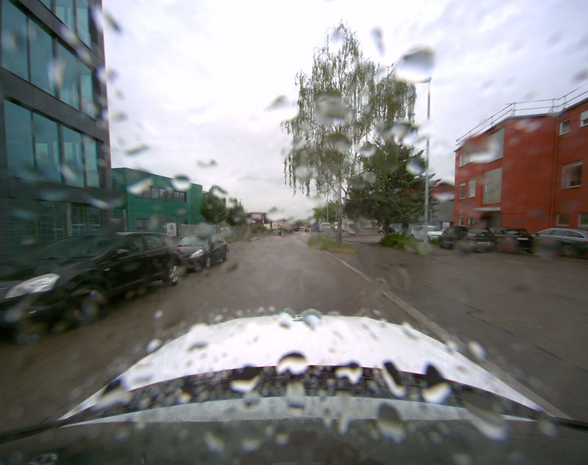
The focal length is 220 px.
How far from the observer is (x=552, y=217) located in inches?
632

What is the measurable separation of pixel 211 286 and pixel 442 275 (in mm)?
6842

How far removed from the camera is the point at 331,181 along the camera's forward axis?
14205 millimetres

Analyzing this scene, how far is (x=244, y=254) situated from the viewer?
14.2 m

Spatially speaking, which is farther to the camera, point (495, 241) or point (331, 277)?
point (495, 241)

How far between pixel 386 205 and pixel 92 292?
16.0 metres

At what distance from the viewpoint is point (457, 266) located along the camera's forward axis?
7843 mm

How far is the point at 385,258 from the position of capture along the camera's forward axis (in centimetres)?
1043

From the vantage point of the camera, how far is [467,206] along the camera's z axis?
21835 millimetres

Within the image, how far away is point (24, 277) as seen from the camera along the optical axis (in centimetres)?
328

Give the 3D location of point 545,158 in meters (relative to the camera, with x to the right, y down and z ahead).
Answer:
(18.01, -5.21, 16.02)

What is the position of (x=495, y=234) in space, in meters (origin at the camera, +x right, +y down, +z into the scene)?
(10.99, 0.18, 12.28)

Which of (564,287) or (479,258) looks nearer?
(564,287)

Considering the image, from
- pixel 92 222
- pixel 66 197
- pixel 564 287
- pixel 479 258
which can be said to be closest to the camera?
pixel 564 287

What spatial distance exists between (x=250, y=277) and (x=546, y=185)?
22105 mm

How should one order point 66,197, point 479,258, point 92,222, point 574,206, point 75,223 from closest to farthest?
point 75,223
point 92,222
point 479,258
point 66,197
point 574,206

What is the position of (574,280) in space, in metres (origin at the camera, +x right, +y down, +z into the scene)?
(7.07, 1.26, 5.62)

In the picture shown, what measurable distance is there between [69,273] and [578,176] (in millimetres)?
26985

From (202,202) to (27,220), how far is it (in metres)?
28.2

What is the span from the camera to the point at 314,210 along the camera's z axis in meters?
58.9

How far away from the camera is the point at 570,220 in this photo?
584 inches

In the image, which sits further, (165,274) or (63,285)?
(165,274)

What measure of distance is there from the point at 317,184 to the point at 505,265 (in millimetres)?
13837
